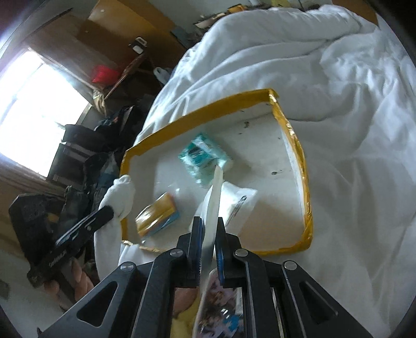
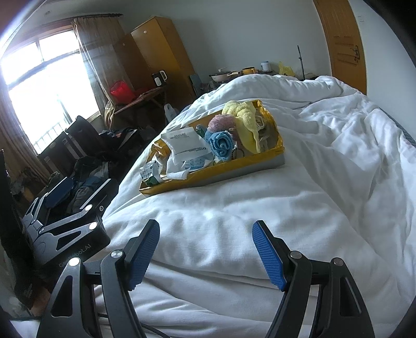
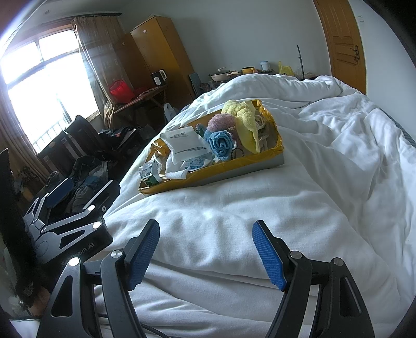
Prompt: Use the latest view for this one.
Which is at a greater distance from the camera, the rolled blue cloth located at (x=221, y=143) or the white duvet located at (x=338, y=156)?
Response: The white duvet.

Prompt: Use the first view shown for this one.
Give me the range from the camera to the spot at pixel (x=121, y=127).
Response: 1.329 metres.

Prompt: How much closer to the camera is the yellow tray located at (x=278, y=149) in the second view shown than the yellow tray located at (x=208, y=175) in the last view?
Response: 0.048 metres.

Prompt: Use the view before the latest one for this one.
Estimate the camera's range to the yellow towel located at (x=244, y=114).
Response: 0.243 metres.

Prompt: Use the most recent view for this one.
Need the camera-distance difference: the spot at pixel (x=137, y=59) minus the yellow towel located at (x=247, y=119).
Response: 1.534 metres.

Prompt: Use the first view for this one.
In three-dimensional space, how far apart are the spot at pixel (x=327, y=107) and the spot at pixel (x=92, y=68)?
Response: 2.459 metres.

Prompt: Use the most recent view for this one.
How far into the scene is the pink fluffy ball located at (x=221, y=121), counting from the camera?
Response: 0.247 metres.

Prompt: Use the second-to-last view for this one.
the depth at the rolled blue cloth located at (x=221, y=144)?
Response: 0.236 metres.

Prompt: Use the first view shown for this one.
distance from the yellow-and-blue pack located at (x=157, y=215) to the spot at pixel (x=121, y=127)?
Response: 1.441 metres.

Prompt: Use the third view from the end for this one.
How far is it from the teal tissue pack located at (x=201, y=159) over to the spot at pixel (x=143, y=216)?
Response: 0.128 metres.

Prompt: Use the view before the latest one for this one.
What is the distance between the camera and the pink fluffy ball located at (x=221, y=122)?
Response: 0.249 metres.

